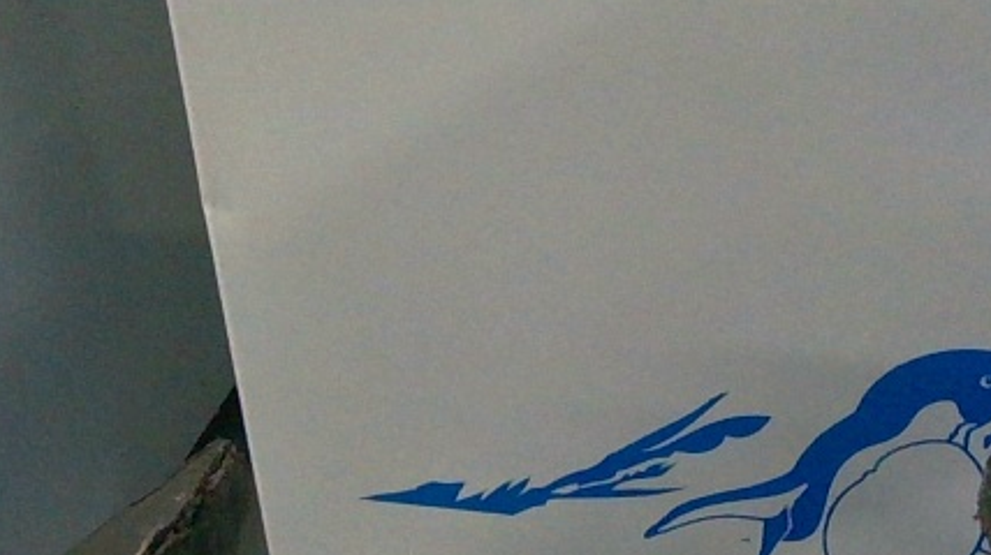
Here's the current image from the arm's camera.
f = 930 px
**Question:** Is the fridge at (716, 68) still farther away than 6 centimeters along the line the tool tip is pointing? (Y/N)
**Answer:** Y

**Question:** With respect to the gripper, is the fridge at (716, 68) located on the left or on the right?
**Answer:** From what I can see, right.

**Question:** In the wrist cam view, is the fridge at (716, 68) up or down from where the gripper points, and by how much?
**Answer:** Target offset 1.4 centimeters up.

